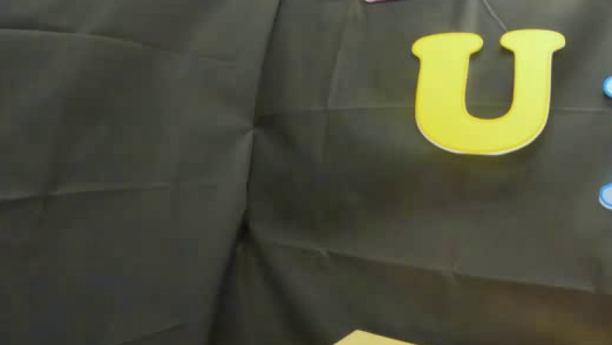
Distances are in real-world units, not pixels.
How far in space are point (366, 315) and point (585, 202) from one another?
59.8 cm

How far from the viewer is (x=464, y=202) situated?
2.388 ft

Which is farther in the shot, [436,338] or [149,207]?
[149,207]

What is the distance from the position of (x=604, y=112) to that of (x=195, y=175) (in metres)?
1.020

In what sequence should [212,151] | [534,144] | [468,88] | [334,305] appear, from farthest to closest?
[212,151]
[334,305]
[468,88]
[534,144]

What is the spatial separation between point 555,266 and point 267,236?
2.551 ft

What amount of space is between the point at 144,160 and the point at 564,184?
99.7 centimetres

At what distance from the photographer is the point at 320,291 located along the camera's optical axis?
3.119ft

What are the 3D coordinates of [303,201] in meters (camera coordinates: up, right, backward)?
(-0.087, -0.008, -1.019)

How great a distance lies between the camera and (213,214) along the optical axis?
3.543 ft

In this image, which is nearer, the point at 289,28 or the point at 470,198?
the point at 470,198

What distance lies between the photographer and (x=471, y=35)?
77.1cm

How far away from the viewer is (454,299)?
2.336 feet

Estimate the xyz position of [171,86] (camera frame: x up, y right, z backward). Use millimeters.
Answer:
(284, -399, -1006)

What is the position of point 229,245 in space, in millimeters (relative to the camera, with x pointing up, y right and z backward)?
(-235, -241, -1107)

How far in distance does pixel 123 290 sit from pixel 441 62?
39.39 inches

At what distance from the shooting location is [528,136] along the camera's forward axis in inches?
26.13

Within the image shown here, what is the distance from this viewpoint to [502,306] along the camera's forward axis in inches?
25.08

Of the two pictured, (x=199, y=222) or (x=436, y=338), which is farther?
(x=199, y=222)

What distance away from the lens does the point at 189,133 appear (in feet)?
3.426

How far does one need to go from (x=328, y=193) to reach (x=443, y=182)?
0.311m

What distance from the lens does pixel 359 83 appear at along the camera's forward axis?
3.142ft

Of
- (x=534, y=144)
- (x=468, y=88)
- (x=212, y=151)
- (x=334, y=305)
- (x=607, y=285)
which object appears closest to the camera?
(x=607, y=285)
